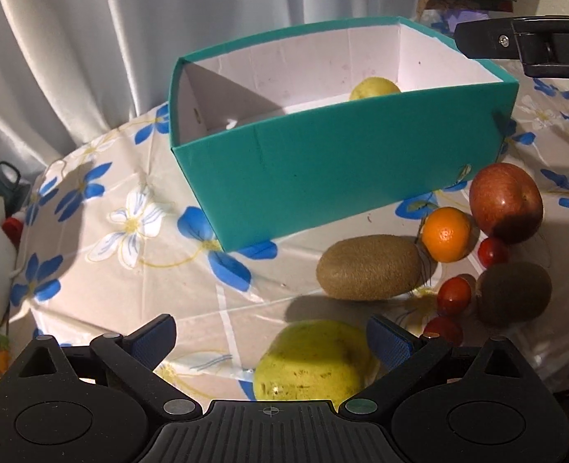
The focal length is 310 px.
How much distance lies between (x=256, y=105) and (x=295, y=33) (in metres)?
0.108

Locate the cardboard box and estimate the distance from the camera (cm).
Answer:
(343, 168), 21.4 cm

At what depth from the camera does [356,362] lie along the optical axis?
0.138 meters

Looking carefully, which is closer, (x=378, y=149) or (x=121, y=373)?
(x=121, y=373)

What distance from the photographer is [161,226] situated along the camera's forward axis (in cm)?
28.0

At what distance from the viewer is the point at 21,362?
2.48 inches

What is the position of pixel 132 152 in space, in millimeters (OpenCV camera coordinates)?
(-212, -114, 388)

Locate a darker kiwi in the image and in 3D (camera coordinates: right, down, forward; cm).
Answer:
(514, 293), at (15.6, 4.0, 16.3)

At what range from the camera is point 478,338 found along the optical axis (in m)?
0.176

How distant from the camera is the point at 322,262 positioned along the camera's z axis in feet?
0.672

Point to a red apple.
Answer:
(505, 201)

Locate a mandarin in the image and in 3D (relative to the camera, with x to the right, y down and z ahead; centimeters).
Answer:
[445,234], at (11.3, 0.1, 19.6)

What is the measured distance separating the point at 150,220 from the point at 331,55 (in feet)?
0.959

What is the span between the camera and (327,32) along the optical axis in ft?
1.042

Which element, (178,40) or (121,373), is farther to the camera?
(178,40)

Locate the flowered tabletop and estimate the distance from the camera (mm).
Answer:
(136, 267), 259 mm

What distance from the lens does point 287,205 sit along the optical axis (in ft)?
0.752

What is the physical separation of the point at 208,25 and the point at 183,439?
550mm

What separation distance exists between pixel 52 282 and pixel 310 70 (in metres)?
0.396

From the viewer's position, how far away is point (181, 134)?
0.212 m

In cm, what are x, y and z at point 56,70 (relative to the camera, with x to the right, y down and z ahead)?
(-33.3, -24.5, 31.7)

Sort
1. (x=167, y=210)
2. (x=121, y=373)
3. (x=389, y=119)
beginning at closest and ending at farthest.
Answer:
(x=121, y=373) → (x=389, y=119) → (x=167, y=210)
